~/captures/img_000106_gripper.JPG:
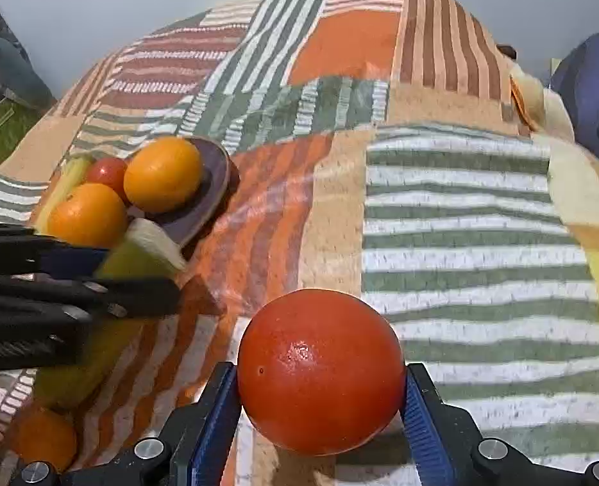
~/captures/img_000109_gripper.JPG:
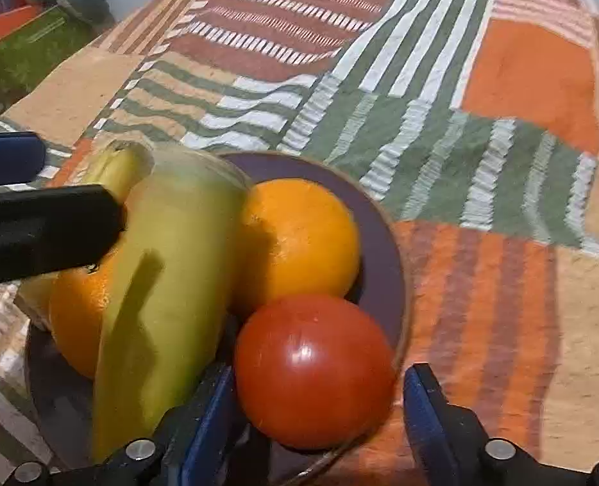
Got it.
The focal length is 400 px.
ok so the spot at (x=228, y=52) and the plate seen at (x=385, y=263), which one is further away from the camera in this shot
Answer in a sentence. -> It's the spot at (x=228, y=52).
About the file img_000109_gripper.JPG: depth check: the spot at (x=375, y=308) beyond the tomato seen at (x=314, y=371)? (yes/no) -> yes
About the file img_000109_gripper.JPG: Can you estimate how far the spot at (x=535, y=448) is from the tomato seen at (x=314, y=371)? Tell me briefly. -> Roughly 9.3 centimeters.
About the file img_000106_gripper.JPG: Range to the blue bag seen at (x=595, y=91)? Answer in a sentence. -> It's about 90.3 centimeters away.
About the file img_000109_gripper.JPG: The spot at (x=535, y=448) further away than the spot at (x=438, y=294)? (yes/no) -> no
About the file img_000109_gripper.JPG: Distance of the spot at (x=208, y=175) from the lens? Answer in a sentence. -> I'd say 10.9 centimeters.
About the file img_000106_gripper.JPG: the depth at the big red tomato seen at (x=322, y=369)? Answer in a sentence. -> It's roughly 9.3 centimeters from the lens.
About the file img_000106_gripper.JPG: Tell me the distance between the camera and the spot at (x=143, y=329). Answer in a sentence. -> Its depth is about 21.4 centimeters.
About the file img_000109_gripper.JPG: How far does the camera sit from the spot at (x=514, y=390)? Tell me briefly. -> Approximately 12.6 centimeters.
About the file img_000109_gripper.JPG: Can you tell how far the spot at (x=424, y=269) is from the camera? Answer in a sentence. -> The depth is 17.8 centimeters.
